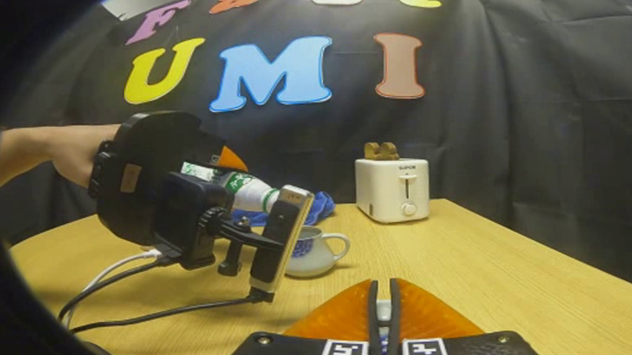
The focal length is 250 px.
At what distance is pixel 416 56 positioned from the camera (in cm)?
63.7

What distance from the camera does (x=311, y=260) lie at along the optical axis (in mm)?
306

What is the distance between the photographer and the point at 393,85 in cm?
66.2

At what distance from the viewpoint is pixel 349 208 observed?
0.691 metres

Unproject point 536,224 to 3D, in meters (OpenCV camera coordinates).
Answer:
(0.521, 0.116, 0.401)

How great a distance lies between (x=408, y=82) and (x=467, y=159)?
0.320m

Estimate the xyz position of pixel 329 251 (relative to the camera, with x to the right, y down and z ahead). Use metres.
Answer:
(0.016, 0.111, 0.318)

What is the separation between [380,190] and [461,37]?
64.4cm

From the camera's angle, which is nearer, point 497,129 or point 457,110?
point 497,129

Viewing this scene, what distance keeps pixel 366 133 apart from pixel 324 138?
12.0cm

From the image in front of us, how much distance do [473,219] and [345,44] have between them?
0.672m

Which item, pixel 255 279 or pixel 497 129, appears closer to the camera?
pixel 255 279

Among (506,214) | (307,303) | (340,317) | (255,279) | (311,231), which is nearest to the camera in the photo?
(340,317)

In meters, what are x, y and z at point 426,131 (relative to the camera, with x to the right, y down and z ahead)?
(0.322, -0.165, 0.679)

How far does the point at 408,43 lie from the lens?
0.631 metres

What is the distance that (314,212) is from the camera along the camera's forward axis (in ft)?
1.947

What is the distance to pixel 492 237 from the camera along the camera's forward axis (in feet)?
1.189

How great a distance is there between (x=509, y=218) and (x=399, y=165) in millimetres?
355

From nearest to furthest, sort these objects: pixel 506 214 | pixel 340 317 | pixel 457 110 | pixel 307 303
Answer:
pixel 340 317
pixel 307 303
pixel 506 214
pixel 457 110

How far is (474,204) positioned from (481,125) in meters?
0.264

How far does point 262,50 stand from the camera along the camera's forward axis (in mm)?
666

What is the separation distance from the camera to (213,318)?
0.209 metres
